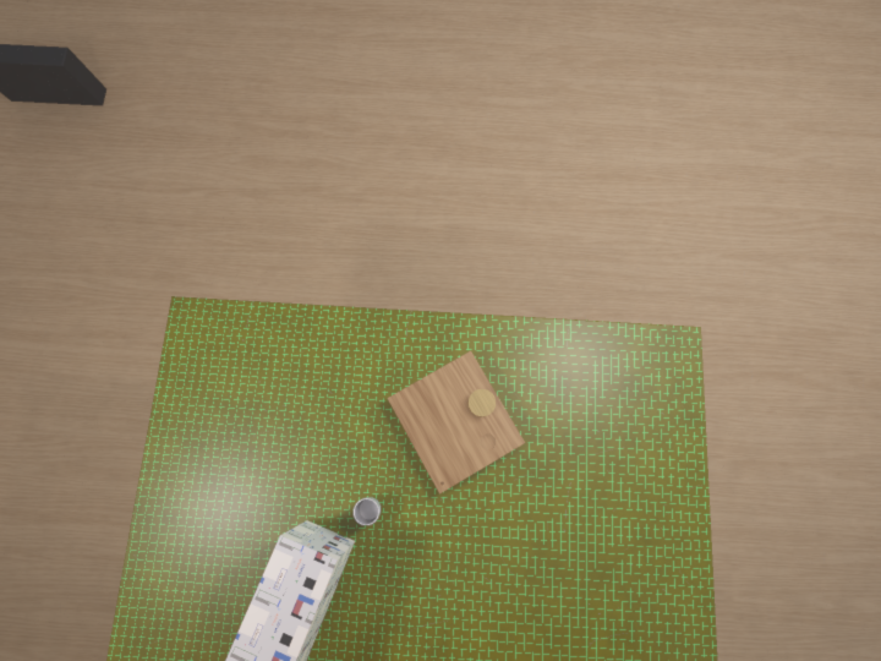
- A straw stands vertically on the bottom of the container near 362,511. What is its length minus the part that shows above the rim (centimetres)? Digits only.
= 4
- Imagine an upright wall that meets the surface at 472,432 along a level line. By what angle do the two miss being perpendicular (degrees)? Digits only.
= 0
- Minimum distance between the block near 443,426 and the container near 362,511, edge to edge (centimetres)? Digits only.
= 9
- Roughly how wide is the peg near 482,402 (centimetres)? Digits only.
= 5
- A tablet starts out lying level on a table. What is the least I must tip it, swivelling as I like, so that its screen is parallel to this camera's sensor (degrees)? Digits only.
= 13
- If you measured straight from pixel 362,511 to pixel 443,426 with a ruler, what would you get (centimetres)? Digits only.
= 19
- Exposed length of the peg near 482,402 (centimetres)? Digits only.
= 1
